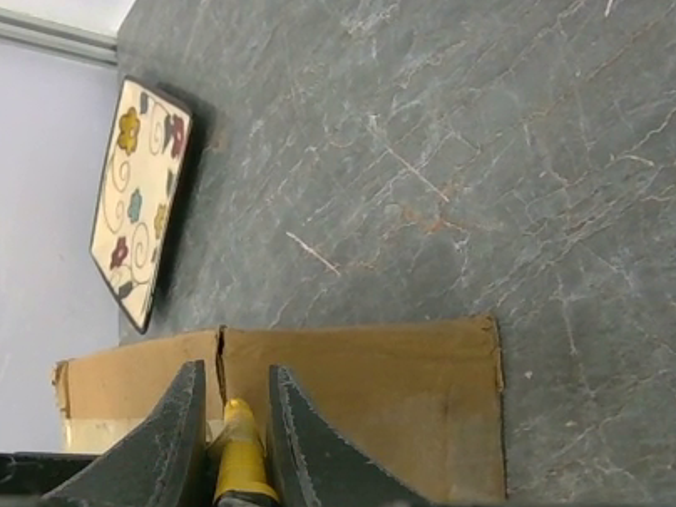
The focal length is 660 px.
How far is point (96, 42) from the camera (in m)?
0.85
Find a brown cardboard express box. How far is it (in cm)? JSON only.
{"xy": [410, 392], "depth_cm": 25.3}
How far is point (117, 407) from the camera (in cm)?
29.0
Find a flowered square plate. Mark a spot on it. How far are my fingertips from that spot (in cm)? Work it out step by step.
Where the fingertips would meet: pixel (241, 380), depth ≈ 14.9 cm
Flowered square plate: pixel (149, 133), depth ≈ 65.4 cm
Forward = object depth - fingertip depth = 65.4 - 14.9 = 50.5 cm
Right of the fingertips ≈ -9.8 cm
Down from the fingertips ≈ -17.7 cm
Total distance = √(forward² + right² + down²) = √(50.5² + (-9.8)² + (-17.7)²) = 54.4 cm
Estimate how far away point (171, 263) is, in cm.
61.2
